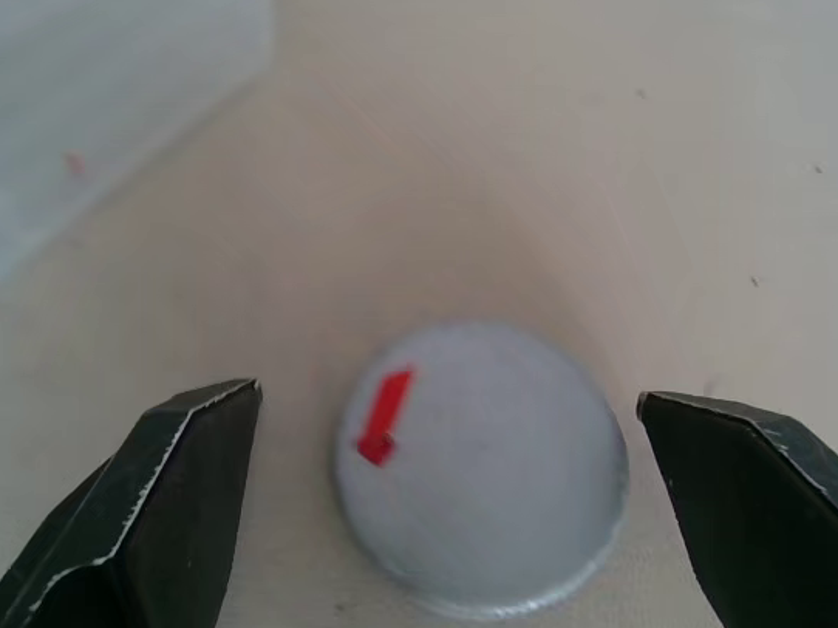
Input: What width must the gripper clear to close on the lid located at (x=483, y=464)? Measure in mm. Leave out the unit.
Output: 50
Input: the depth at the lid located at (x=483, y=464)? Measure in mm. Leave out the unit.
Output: 100
